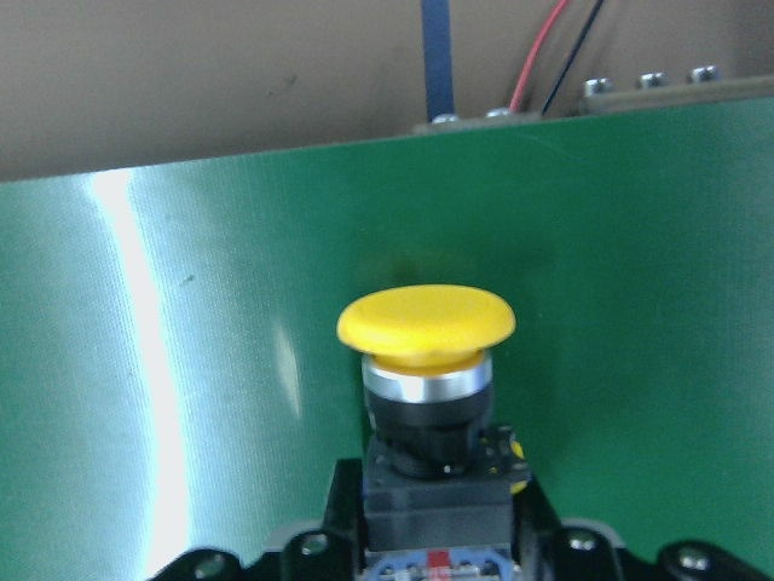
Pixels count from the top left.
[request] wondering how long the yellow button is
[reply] 1.7in
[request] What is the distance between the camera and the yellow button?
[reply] 5.1in
